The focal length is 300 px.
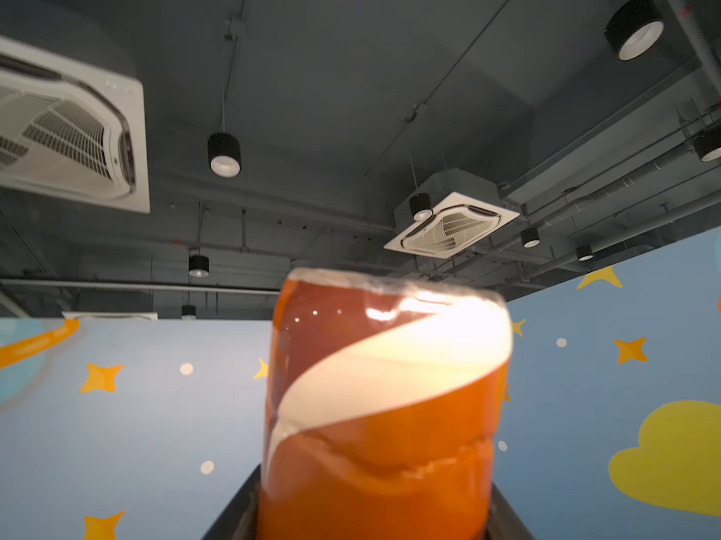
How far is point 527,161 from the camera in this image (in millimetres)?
2418

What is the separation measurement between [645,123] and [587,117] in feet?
1.153

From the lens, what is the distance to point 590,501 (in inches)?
23.24

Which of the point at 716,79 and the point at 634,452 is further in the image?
the point at 716,79

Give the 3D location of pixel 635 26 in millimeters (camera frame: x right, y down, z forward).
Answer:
(1306, -1075, 1554)

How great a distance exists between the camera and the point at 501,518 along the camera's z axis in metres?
0.062

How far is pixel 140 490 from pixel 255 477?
1.813 feet

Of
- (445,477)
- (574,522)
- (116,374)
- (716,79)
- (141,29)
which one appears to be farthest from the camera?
(716,79)

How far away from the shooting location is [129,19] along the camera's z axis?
4.844 feet

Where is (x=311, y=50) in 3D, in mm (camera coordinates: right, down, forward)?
(-265, -1094, 1727)

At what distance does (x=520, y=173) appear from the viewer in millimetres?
2443

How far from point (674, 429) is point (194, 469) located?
84.0cm

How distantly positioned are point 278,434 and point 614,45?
2.296 m

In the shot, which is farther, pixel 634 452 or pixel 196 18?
pixel 196 18

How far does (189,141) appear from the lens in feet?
6.850

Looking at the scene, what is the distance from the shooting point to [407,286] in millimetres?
65

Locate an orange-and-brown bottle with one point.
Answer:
(385, 397)

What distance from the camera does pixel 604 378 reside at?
2.002 feet
